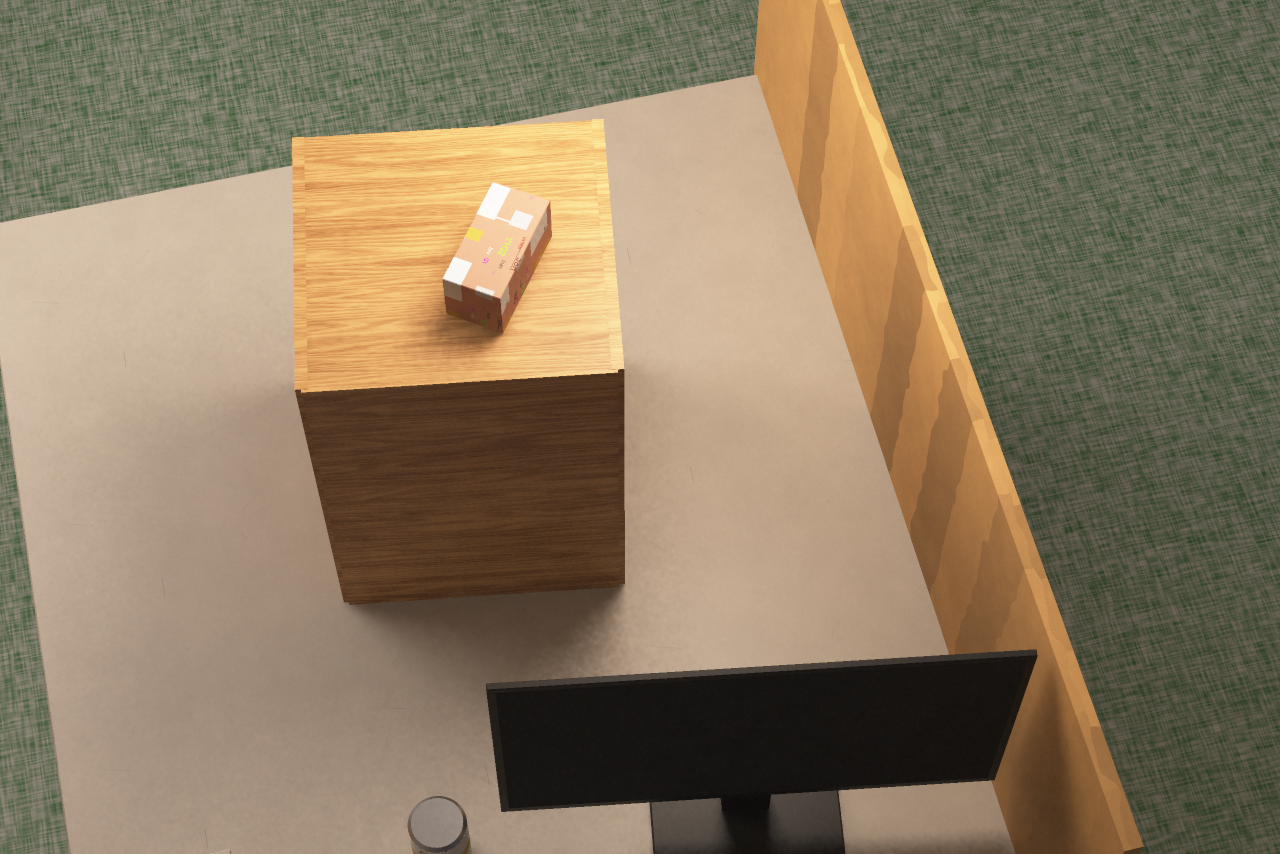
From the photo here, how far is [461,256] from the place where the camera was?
2.604 metres

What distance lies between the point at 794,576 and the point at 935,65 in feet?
5.638

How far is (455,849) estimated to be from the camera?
279.0cm

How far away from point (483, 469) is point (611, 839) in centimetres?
47.0

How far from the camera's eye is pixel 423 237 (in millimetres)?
2698

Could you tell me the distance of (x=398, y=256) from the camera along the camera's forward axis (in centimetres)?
268.6

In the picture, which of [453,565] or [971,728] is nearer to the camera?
[971,728]

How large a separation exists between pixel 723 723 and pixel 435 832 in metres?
0.365

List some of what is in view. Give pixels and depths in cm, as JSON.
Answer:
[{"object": "can", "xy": [439, 827], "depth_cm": 278.8}]

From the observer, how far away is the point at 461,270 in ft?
8.516

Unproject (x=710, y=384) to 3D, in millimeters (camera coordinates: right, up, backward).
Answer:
(90, 54, -3206)

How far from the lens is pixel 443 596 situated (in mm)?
3053

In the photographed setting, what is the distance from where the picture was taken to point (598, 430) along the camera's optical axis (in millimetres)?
2722

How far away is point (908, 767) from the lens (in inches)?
110.48

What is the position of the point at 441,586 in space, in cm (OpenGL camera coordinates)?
(-23.8, -19.2, -302.9)

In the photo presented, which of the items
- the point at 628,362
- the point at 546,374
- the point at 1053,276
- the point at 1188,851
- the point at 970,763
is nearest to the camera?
the point at 546,374

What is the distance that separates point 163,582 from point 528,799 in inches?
22.41

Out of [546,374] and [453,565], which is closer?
[546,374]
